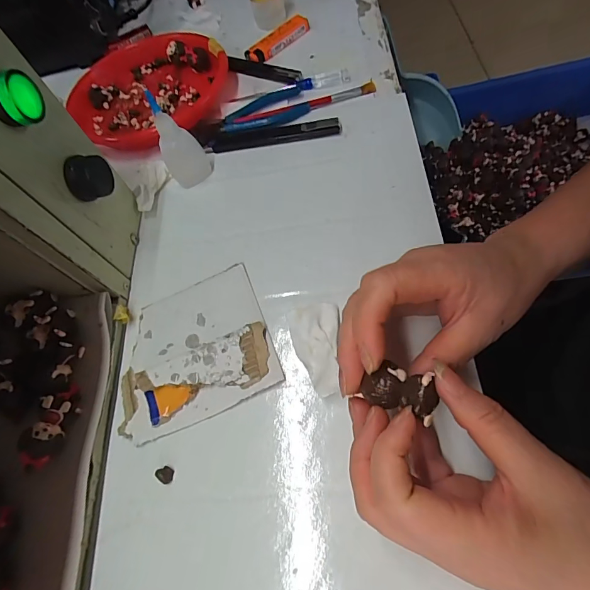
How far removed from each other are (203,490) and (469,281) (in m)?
0.205

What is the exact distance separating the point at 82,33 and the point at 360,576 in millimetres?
597

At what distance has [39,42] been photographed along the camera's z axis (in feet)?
1.519

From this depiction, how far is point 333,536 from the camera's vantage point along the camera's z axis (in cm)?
22.7

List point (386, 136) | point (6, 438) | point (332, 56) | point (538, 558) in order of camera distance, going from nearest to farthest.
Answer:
1. point (538, 558)
2. point (6, 438)
3. point (386, 136)
4. point (332, 56)

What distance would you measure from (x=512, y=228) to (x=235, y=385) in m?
0.216

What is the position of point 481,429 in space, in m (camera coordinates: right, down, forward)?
(0.085, 0.062, 0.179)

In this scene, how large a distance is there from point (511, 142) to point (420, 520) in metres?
0.747

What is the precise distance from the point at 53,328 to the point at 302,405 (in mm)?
180

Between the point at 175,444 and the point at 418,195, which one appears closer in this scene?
the point at 175,444

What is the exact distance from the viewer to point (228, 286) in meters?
0.310

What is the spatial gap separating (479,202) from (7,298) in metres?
0.669

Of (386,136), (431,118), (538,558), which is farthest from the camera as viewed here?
(431,118)

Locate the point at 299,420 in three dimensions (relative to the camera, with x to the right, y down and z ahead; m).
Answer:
(0.003, 0.083, 0.259)

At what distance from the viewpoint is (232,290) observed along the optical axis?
30.7 cm

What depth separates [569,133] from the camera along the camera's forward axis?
767 millimetres

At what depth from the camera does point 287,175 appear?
35.1cm

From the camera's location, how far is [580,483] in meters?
0.171

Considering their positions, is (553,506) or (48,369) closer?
(553,506)

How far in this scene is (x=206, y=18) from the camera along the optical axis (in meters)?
0.477

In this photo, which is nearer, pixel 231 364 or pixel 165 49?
pixel 231 364

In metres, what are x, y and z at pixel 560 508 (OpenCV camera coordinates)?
(0.110, 0.089, 0.163)

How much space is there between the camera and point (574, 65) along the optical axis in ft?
2.333
